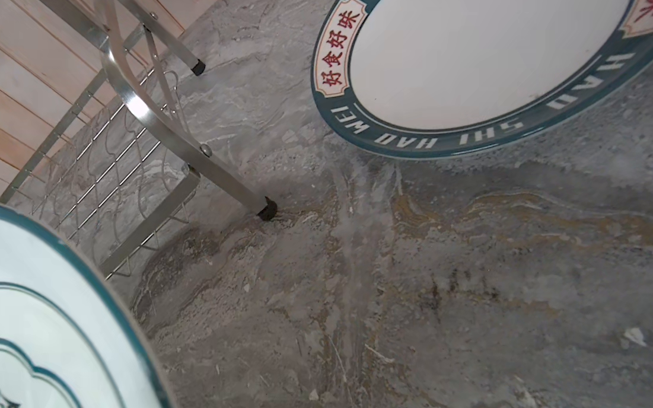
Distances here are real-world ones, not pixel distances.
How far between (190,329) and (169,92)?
0.607 feet

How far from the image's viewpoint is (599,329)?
207mm

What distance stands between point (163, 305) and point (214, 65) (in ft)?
0.855

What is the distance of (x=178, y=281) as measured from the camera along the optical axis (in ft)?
1.084

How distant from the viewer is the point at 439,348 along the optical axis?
0.227 meters

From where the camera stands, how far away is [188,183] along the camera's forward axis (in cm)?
24.7

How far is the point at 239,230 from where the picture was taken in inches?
12.66

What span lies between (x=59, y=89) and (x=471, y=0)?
0.568m

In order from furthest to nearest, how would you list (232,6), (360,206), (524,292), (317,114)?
1. (232,6)
2. (317,114)
3. (360,206)
4. (524,292)

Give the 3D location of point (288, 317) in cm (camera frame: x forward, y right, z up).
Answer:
(27.0, -2.7, -7.1)

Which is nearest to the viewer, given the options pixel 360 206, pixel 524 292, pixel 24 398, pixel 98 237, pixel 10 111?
pixel 24 398

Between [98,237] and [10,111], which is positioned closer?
[98,237]

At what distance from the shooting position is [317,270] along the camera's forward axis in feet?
0.901

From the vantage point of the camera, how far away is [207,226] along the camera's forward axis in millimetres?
341

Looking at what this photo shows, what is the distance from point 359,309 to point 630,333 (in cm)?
11.0

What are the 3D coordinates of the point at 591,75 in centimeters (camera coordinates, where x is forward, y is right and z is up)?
(23.8, 12.0, 5.7)

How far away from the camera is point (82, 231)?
45.0 centimetres

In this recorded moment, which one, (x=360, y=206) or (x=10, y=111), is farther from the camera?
(x=10, y=111)

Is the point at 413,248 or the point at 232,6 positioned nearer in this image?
the point at 413,248

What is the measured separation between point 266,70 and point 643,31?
0.255 metres

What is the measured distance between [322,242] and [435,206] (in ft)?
0.235

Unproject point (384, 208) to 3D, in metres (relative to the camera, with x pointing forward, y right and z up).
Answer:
(0.273, 0.033, -0.003)

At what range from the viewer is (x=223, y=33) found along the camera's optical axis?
459 mm
